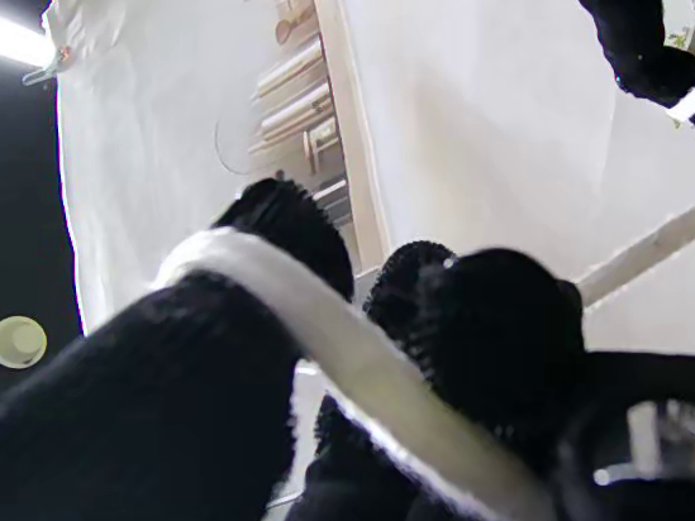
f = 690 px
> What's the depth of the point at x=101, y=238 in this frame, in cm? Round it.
102 centimeters
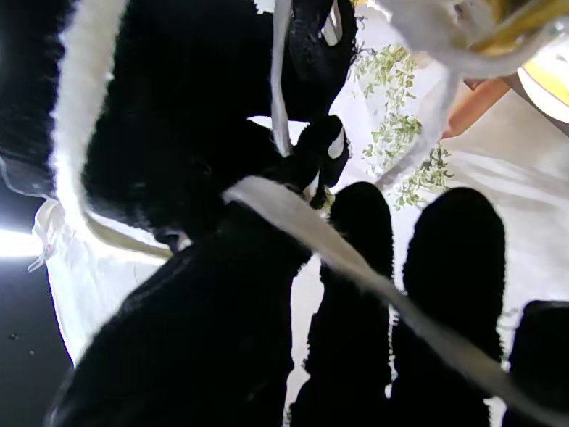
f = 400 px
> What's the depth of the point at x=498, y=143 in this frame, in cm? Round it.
46 centimeters
